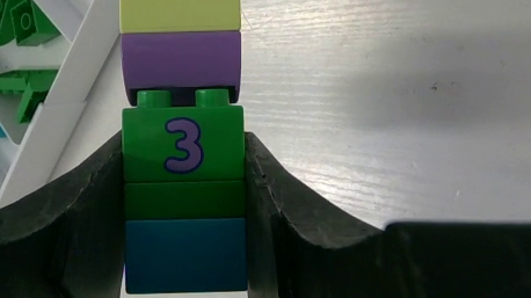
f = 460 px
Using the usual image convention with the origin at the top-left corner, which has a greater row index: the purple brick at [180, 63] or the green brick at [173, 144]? The green brick.
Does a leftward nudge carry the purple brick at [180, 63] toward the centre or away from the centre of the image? Away from the centre.
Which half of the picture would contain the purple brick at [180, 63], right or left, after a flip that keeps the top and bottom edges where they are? Right.
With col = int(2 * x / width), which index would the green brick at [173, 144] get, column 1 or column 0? Column 0.
